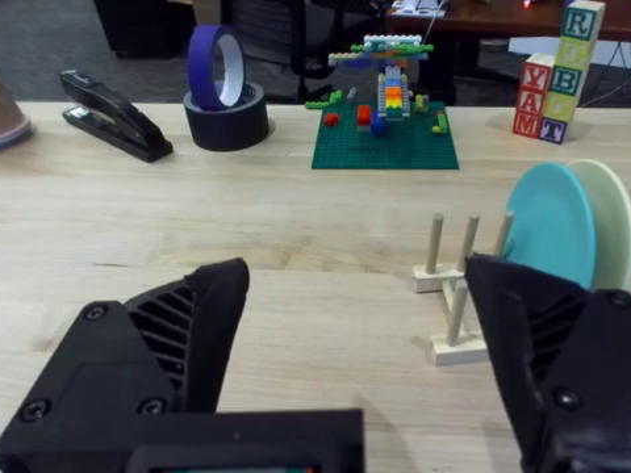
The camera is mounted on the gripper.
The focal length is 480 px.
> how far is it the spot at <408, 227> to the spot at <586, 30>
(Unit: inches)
Straight-line distance, the spot at <408, 227> to the spot at <586, 30>: 10.1 in.
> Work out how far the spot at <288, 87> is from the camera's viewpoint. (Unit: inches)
Looking through the camera, the spot at <288, 87> is about 93.5 in away.
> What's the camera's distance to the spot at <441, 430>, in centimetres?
The z-distance from the camera to the spot at <441, 430> is 29.2 cm.
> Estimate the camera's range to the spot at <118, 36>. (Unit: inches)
The spot at <118, 36> has a depth from the camera of 116.4 in.
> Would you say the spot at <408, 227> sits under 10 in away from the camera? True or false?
false
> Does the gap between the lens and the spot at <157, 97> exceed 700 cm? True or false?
false
